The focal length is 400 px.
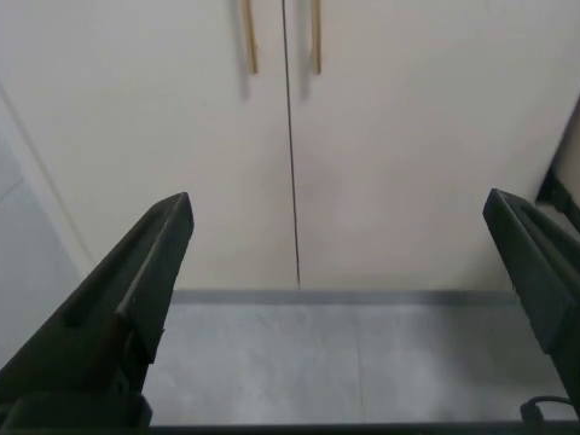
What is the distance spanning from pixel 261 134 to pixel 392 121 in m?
0.200

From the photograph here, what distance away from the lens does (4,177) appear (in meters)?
0.634

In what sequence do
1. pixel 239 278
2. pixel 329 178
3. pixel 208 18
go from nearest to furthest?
pixel 208 18 → pixel 329 178 → pixel 239 278

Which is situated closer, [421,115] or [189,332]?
[421,115]

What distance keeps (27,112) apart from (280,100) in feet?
1.238

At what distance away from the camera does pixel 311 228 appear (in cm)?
73.7

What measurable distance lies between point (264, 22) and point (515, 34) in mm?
329

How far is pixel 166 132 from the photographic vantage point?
0.613 metres

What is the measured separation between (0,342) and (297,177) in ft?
1.749

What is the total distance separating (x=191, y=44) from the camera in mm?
526

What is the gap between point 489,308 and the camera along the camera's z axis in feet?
3.009

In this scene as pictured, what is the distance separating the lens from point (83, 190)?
688 mm

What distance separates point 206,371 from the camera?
2.769 feet

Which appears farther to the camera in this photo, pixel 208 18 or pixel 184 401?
pixel 184 401

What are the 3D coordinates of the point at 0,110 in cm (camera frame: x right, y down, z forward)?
(-42.7, -15.8, 59.7)

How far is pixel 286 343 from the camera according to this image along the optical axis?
2.919 ft

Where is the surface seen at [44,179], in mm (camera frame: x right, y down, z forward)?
(-411, -64, 674)
